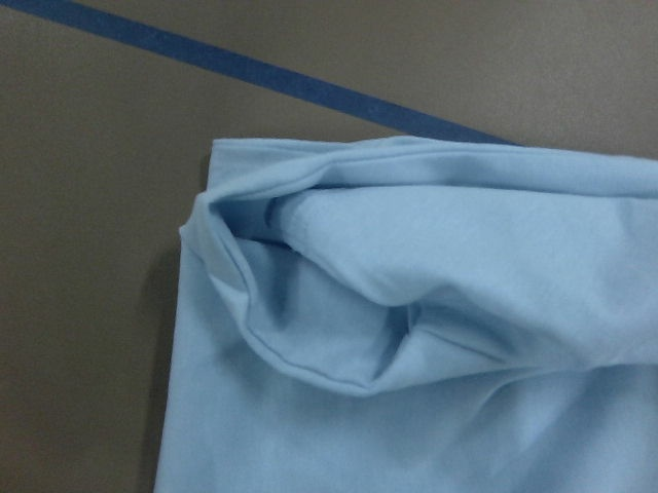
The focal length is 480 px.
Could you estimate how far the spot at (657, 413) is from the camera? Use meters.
0.171 meters

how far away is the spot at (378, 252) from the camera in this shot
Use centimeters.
15.0 centimeters

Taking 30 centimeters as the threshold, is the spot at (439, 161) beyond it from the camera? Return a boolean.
false

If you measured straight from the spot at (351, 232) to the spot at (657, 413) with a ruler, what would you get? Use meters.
0.130 meters

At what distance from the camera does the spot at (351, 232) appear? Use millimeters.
153 millimeters

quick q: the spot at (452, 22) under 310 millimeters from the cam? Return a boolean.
true

